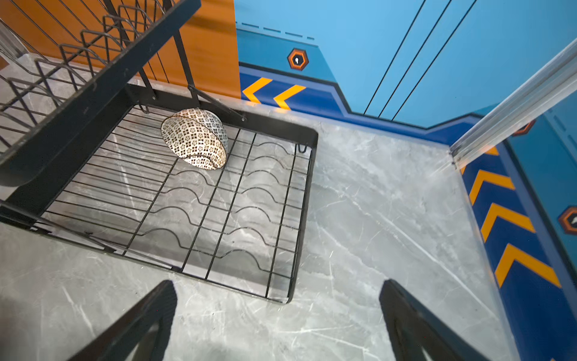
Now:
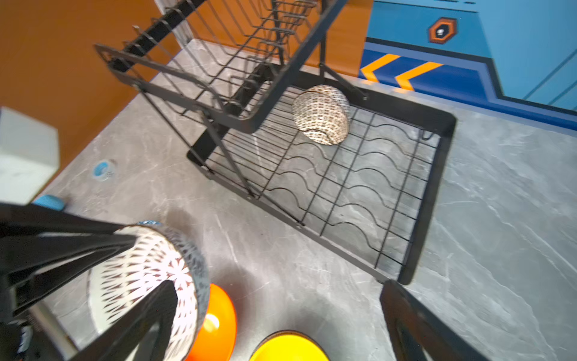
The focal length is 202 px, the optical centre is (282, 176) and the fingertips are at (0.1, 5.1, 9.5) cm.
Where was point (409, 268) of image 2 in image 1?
[294, 280]
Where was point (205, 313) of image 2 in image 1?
out of view
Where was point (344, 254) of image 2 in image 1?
[233, 288]
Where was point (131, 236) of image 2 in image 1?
out of view
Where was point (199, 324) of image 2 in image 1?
out of view
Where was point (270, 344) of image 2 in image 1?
out of view
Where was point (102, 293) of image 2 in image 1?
out of view
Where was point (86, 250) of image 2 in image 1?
out of view
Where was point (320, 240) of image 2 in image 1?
[206, 281]
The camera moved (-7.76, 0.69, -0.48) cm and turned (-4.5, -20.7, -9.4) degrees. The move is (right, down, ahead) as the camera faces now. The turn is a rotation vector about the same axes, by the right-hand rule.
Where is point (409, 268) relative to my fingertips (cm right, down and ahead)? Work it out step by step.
Match in image 1: (294, 280)
Lens distortion: small
Corrected for the turn = (294, 280) rotated by (4.5, 20.7, 9.4) degrees = (353, 274)
Disparity in x = 353 − 409 = -56 px
Pixels from centre = 353 − 282 = 71 px
Depth = (focal length × move right − pixels from centre × move ahead) / disparity = (202 × (-7.76) − 71 × (-0.48)) / (-56) = (-1567.52 − (-34.08)) / (-56) = -1533.44 / (-56) = 27.4 cm
Right of the camera ≈ 17.2 cm
Down from the camera ≈ 11.7 cm
Offset = (right, down, depth) − fingertips = (17.2, 11.7, 27.4) − (0.1, 5.1, 9.5) = (17.1, 6.6, 17.9) cm
Between the fingers? no
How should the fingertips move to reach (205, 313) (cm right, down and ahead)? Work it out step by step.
Match in image 1: out of view, so can't triangulate
Estimated depth ≈ 16.1 cm
Right of the camera ≈ -6.1 cm
Down from the camera ≈ 10.2 cm
Offset = (right, down, depth) − fingertips = (-6.1, 10.2, 16.1) − (0.1, 5.1, 9.5) = (-6.2, 5.1, 6.6) cm
Between the fingers? no
